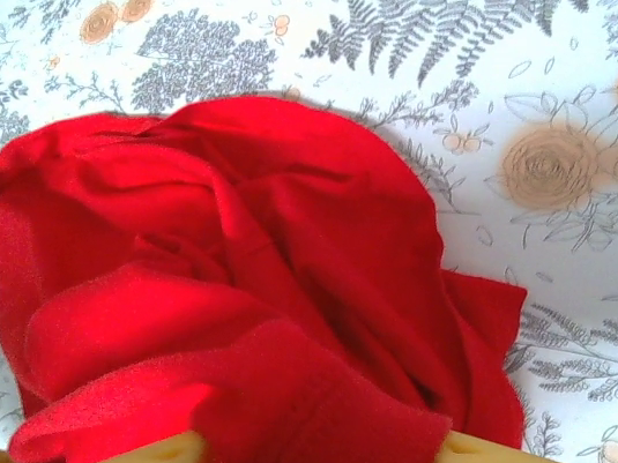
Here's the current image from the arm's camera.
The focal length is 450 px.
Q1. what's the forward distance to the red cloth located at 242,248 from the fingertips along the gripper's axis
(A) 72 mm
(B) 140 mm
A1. (B) 140 mm

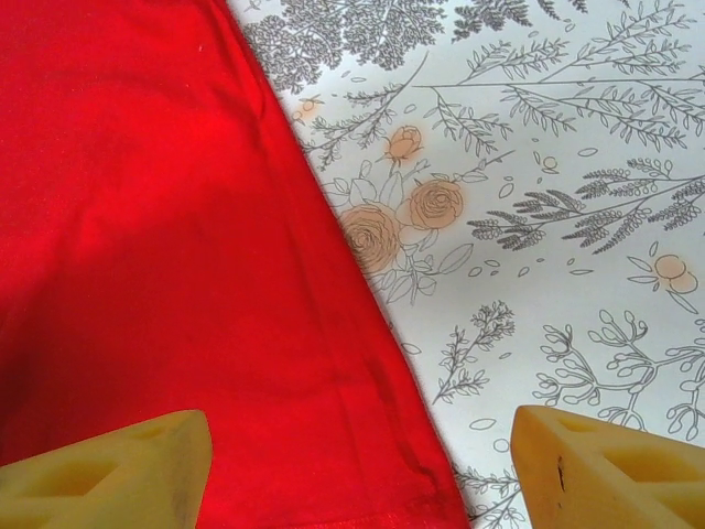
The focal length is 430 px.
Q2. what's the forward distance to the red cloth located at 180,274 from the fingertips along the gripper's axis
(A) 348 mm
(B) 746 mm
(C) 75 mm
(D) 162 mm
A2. (D) 162 mm

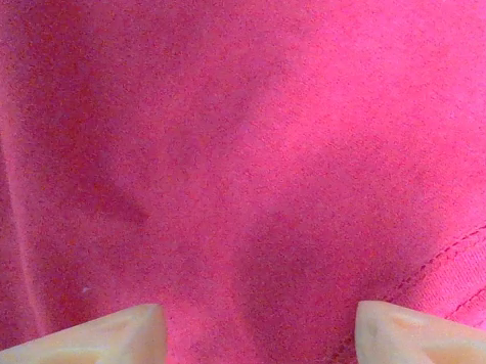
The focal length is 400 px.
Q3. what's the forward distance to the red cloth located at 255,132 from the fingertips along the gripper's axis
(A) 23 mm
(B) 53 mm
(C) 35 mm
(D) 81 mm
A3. (C) 35 mm

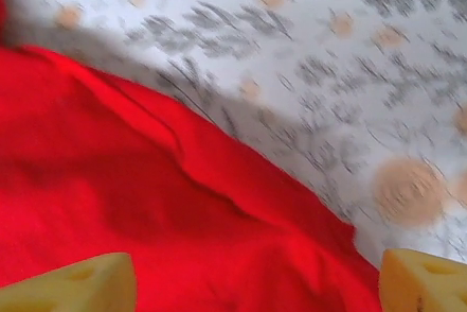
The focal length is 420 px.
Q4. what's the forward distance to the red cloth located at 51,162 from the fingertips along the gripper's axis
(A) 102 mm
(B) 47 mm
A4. (A) 102 mm

